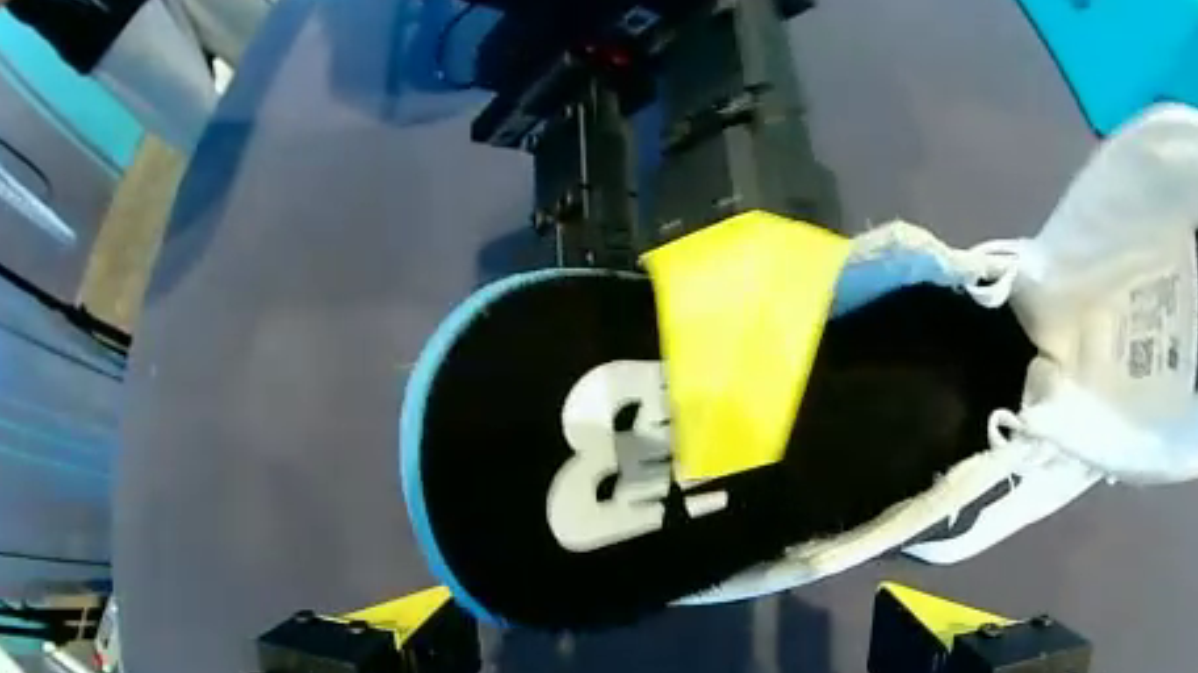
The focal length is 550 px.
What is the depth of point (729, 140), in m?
0.08
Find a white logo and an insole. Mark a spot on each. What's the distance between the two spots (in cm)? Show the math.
White logo: at (605, 495), depth ≈ 8.2 cm
Insole: at (508, 479), depth ≈ 7.1 cm
Difference across the image ≈ 1.2 cm
Depth difference = 8.2 - 7.1 = 1.1 cm
Distance = √(difference across the image² + depth difference²) = √(1.2² + 1.1²) = 1.6 cm
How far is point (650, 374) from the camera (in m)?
0.09
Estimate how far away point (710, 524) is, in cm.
9.4
